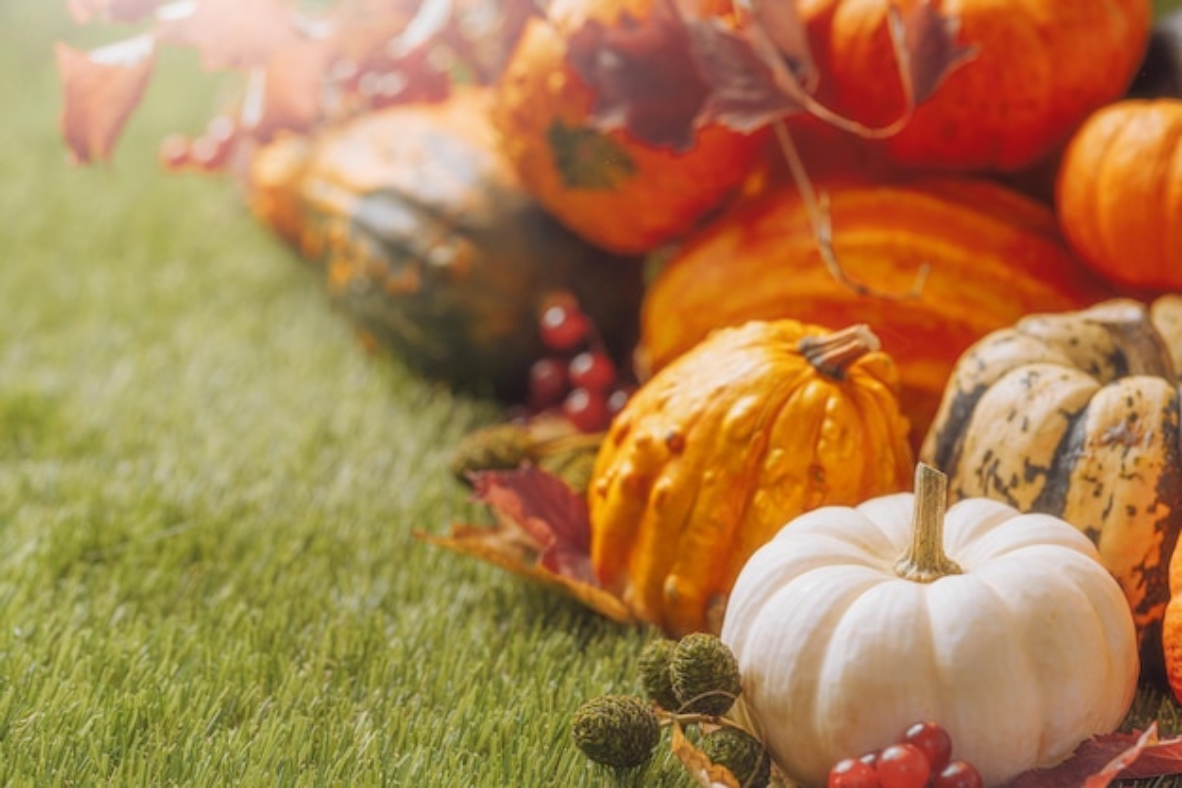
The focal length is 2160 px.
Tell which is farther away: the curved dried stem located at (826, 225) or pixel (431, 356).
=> pixel (431, 356)
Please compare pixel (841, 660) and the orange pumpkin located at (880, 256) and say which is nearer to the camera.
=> pixel (841, 660)
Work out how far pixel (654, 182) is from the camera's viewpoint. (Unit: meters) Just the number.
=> 0.672
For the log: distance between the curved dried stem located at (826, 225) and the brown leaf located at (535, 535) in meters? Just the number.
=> 0.123
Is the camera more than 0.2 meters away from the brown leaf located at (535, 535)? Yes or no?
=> Yes.
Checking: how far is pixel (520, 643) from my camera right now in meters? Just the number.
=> 0.563
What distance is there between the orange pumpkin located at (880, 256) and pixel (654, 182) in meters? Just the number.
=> 0.079
